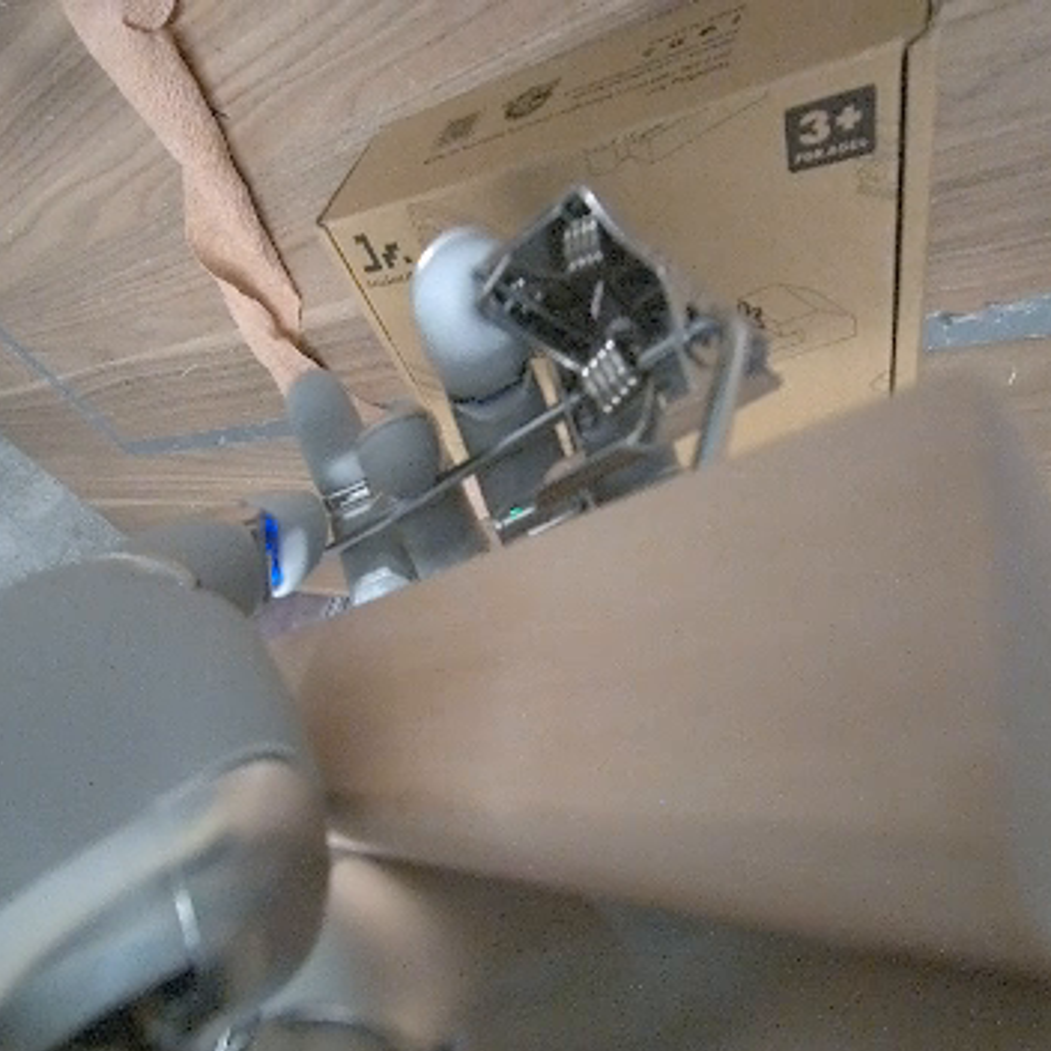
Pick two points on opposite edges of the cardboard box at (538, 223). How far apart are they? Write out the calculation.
Actual span ≈ 20.5 cm
Edges: (323, 223), (921, 223)
Span in the image = 921 - 323 = 598 px
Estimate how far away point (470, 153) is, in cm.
24.4
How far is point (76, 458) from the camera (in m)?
0.768
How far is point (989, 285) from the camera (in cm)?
26.0
